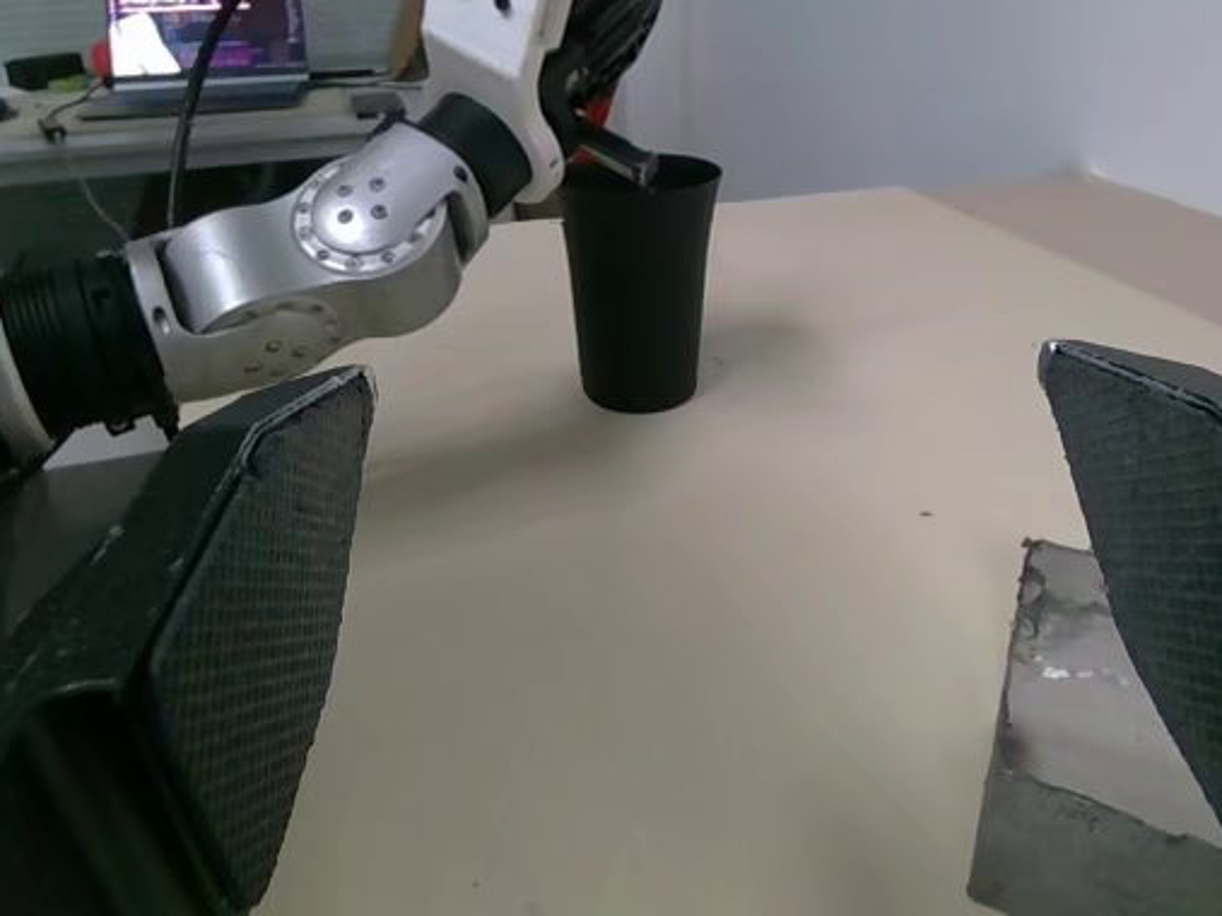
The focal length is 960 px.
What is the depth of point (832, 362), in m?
0.523
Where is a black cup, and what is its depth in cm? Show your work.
Position in the image: (639, 319)
Edges: (572, 283), (705, 283)
Span in pixels = 705 - 572 = 133 px
Physical span ≈ 6.5 cm
Distance from the camera = focal length * physical span / span in pixels = 960 * 6.5 / 133 = 46.9 cm
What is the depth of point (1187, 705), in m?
0.077
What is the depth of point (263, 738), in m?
0.070
